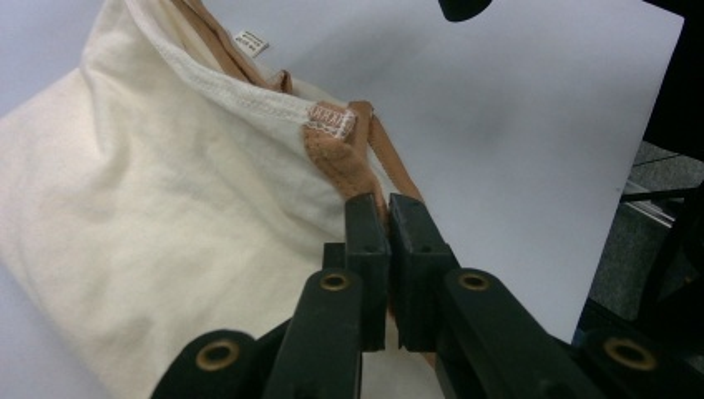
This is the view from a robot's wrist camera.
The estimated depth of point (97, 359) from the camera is 12.5 centimeters.
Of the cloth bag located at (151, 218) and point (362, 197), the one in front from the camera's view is point (362, 197).
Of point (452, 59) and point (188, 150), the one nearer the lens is point (188, 150).
